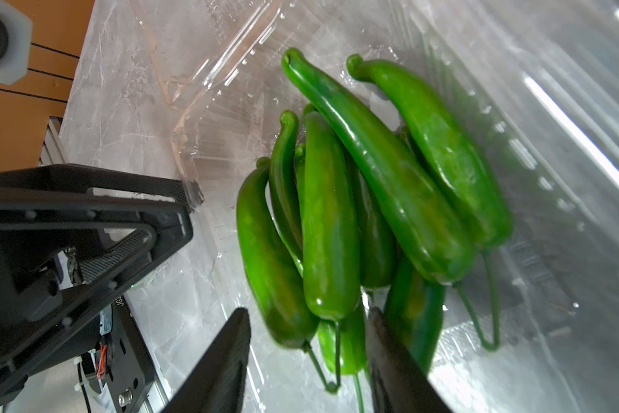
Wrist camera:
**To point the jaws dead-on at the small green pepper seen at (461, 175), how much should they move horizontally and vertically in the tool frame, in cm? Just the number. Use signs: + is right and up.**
[5.4, 4.2]

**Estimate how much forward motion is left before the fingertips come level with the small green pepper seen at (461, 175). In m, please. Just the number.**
0.024

